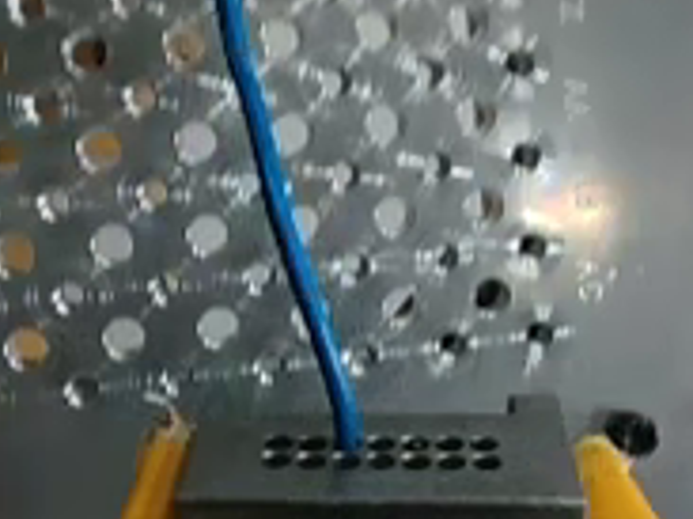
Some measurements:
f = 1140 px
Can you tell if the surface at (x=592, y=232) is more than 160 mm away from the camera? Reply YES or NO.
YES
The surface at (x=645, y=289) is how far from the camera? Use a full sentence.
The estimated depth of the surface at (x=645, y=289) from the camera is 254 mm.
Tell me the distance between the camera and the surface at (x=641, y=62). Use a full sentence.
The distance from the camera to the surface at (x=641, y=62) is 249 mm.
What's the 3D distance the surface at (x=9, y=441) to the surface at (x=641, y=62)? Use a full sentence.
Measured point to point, the surface at (x=9, y=441) and the surface at (x=641, y=62) are 158 mm apart.
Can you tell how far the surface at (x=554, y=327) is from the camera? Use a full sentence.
The surface at (x=554, y=327) appears at a camera distance of 252 mm.
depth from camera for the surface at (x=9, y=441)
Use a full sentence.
By my estimate, the surface at (x=9, y=441) is 240 mm from the camera.
